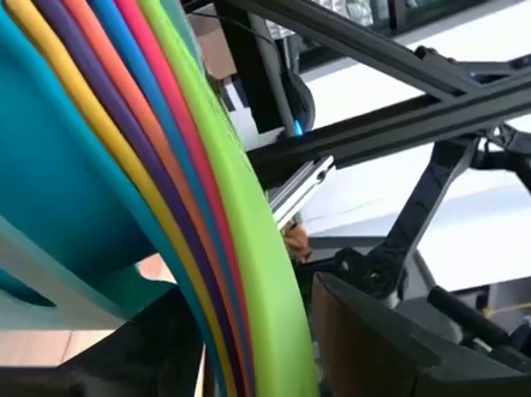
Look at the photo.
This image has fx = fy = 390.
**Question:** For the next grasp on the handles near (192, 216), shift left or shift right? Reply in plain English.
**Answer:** The handles near (192, 216) lies to the gripper's left.

